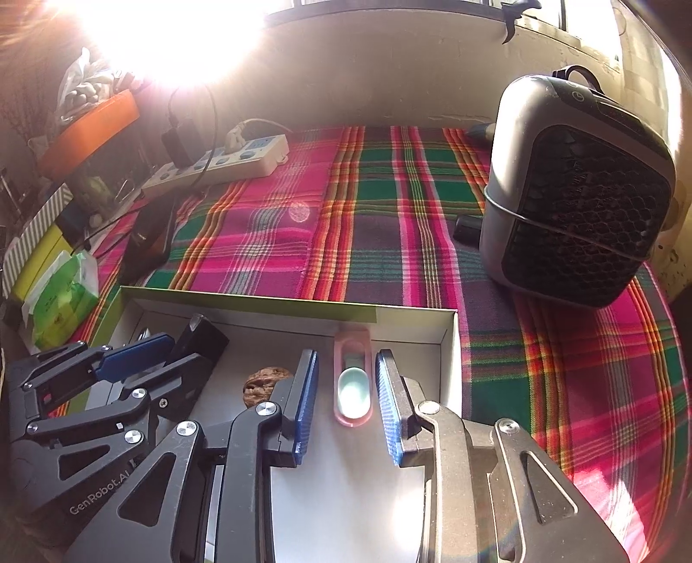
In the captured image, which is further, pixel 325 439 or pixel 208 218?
pixel 208 218

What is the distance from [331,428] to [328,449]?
0.44 inches

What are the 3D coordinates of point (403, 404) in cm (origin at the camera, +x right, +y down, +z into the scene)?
(2.0, 3.8, 8.1)

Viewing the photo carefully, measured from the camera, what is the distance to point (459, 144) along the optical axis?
28.3 centimetres

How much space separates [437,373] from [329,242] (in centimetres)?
12.3

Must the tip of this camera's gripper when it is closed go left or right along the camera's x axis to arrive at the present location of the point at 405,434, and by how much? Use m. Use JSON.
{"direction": "right", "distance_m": 0.018}

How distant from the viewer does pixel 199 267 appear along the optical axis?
0.672 ft

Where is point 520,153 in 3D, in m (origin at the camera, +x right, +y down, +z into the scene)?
(0.077, -0.060, 0.086)

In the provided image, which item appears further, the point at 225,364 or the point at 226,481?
the point at 225,364

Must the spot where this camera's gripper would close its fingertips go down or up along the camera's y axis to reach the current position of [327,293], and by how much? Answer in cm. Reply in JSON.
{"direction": "up", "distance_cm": 3.5}

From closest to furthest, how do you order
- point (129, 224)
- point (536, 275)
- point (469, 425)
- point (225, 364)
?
1. point (469, 425)
2. point (536, 275)
3. point (225, 364)
4. point (129, 224)

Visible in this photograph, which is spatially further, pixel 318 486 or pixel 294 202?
pixel 294 202

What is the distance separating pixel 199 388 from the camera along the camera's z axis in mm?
136

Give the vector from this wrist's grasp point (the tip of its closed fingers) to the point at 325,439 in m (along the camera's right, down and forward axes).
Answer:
(-0.010, 0.037, -0.012)

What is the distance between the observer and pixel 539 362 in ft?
0.395

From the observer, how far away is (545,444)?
9.3 centimetres

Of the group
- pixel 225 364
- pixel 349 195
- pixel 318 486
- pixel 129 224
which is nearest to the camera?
pixel 318 486

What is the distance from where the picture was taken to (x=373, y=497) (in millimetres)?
97

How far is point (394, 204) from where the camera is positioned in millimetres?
218

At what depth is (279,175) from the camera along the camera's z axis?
281 millimetres

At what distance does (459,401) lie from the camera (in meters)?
0.089

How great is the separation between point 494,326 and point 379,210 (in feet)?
0.427

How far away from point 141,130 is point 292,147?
37.5 cm

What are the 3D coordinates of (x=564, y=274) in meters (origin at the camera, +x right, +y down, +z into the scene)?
(0.125, -0.009, 0.113)

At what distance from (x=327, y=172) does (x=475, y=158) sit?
0.175 meters

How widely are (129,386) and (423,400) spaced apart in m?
0.125

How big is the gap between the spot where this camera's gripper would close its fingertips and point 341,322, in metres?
0.021
